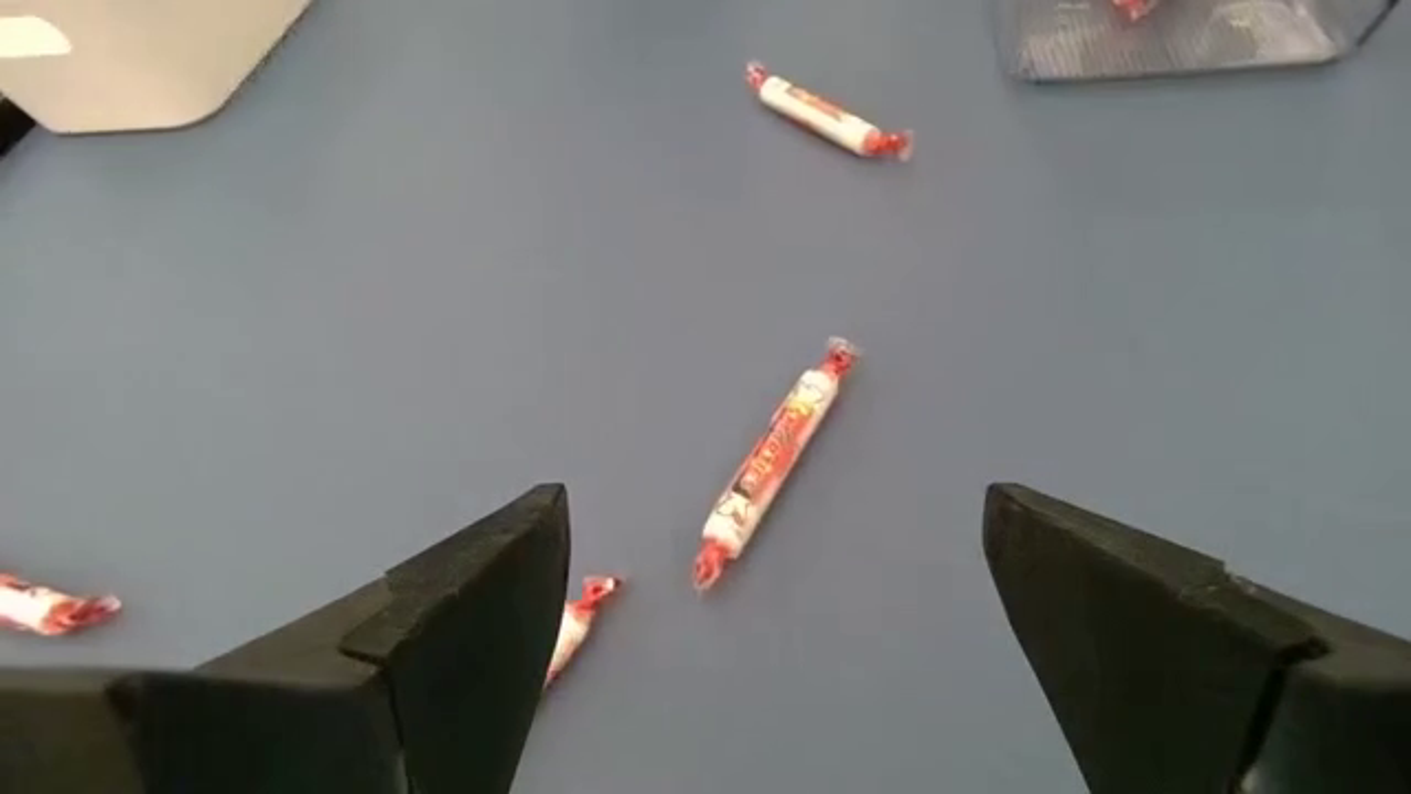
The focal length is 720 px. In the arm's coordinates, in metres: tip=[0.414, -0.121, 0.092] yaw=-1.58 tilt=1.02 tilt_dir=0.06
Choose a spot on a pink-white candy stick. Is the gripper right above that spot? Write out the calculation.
Pink-white candy stick: pixel (600, 585)
Where the gripper would land: (795, 698)
Error right in the picture ≈ -0.052 m
Error up in the picture ≈ 0.032 m
Picture right, in the arm's axes = (cos(yaw), sin(yaw)) = (cos(-1.58), sin(-1.58)) = (-0.009, -1.000)
Picture up, in the arm's axes = (-sin(yaw), cos(yaw)) = (1.000, -0.009)
Move = error right × picture right + error up × picture up = -0.052 × (-0.009, -1.000) + 0.032 × (1.000, -0.009) = (0.032, 0.052) m
Target = tip + move = (0.414, -0.121) + (0.032, 0.052) = (0.446, -0.069) m
Length of the move = √(0.032² + 0.052²) = 0.061 m
Lined up (within 0.02 m)? 0.061 ≥ 0.02, so no
